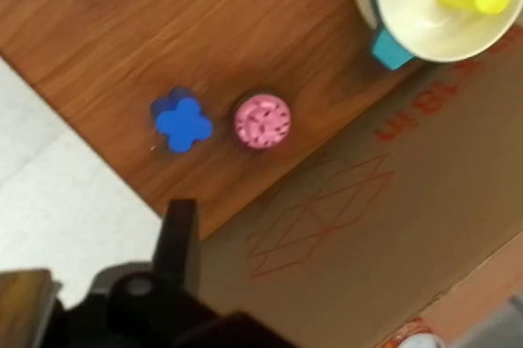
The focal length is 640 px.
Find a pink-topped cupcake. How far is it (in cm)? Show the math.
Location: (261, 111)
Edge pixels: (235, 121), (290, 121)
Apparent size = 290 - 235 = 55 px
True size ≈ 4.3 cm
Depth = focal length · true size / apparent size = 640 · 4.3 / 55 = 50.0 cm
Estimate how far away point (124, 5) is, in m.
0.47
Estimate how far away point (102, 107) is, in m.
0.50
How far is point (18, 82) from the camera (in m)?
1.18
